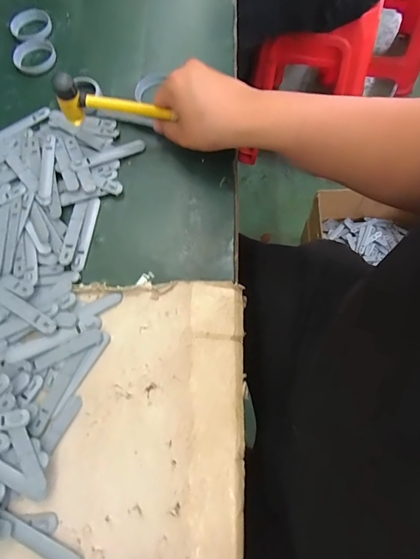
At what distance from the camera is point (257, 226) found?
4.106ft

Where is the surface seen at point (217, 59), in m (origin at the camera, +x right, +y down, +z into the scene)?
(0.011, -0.317, 0.510)

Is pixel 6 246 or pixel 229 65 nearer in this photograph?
pixel 6 246

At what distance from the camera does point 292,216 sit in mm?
1225

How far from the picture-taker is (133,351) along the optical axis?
14.24 inches

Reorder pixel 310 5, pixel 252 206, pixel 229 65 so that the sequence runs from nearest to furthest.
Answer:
1. pixel 229 65
2. pixel 310 5
3. pixel 252 206

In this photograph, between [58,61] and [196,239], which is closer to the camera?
[196,239]

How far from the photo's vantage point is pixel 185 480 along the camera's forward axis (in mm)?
323

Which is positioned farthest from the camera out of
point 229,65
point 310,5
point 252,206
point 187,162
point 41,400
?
point 252,206

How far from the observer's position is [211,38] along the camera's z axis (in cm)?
52.0

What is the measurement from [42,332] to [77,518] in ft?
0.57

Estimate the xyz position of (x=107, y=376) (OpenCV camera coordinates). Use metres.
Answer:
(-0.102, 0.097, 0.353)

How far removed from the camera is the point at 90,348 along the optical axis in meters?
0.36

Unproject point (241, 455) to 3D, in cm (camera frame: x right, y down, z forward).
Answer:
(3.0, 16.3, 32.8)

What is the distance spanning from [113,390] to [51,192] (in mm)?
246

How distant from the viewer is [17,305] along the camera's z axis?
36.7 cm

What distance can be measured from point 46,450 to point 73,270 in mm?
181

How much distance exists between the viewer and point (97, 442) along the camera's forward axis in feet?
1.10

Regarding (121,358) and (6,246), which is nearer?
(121,358)

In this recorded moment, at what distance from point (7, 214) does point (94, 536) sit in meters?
0.34

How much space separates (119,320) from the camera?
376 millimetres

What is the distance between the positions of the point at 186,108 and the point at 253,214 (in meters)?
0.90

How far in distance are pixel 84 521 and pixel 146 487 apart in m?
0.06
